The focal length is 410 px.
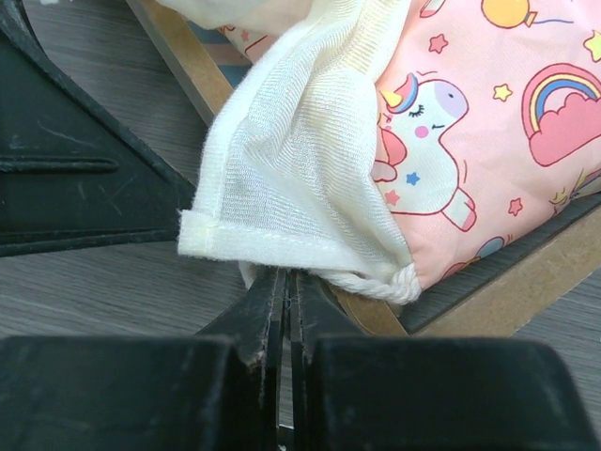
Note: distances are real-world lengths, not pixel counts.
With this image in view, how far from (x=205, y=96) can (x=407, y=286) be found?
0.11 meters

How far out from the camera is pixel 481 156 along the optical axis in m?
0.13

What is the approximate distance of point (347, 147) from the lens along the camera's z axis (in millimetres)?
132

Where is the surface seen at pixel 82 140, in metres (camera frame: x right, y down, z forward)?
(-0.065, -0.025, 0.119)

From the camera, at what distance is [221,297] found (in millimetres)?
253

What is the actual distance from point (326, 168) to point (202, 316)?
0.15 meters

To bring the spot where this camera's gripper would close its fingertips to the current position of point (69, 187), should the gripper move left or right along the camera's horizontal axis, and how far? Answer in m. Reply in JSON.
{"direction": "left", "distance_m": 0.064}

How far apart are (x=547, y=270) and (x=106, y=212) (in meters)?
0.13

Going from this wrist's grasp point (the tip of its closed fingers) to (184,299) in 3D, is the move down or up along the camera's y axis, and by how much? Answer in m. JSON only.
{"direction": "down", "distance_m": 0.028}

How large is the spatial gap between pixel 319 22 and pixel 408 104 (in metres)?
0.04

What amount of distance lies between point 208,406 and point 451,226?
11.6 centimetres

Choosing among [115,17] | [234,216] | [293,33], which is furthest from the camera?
[115,17]

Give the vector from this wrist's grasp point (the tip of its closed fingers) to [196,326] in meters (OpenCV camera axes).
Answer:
(-0.058, 0.044, 0.095)

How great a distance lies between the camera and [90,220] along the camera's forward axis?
0.12 m

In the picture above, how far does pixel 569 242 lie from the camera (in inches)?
4.36

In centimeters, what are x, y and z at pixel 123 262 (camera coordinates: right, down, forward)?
(-11.4, 2.4, 25.9)

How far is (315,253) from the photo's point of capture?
0.402 ft

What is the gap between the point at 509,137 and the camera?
0.434 feet

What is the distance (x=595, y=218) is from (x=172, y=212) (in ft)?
0.42

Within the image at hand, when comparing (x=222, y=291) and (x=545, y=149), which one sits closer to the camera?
(x=545, y=149)

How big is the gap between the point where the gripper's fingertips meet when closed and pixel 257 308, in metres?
0.05

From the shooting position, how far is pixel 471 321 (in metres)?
0.10

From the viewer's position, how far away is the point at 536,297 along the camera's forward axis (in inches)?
4.14

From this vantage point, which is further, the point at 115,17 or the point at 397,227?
the point at 115,17

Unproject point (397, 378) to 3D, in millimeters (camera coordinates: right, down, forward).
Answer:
(8, 12, 33)

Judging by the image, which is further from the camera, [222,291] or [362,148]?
[222,291]

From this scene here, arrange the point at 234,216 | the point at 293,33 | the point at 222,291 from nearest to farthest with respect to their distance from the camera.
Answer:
the point at 234,216 < the point at 293,33 < the point at 222,291
